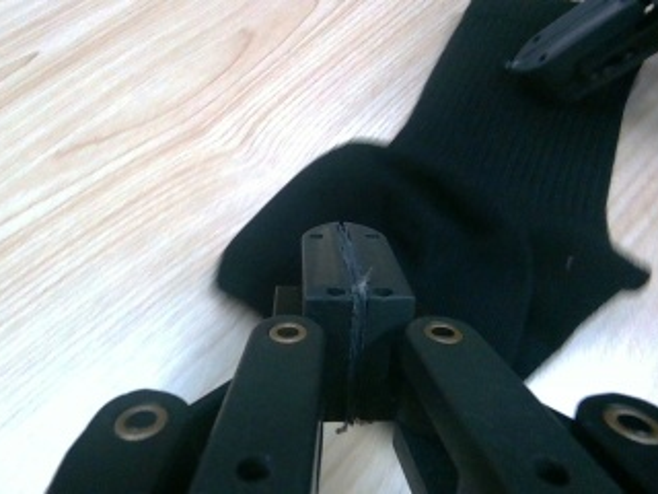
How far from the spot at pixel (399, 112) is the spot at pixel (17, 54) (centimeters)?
17

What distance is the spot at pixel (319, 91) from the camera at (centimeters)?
18

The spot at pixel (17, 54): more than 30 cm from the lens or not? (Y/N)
N

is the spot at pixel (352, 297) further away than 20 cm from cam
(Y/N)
N

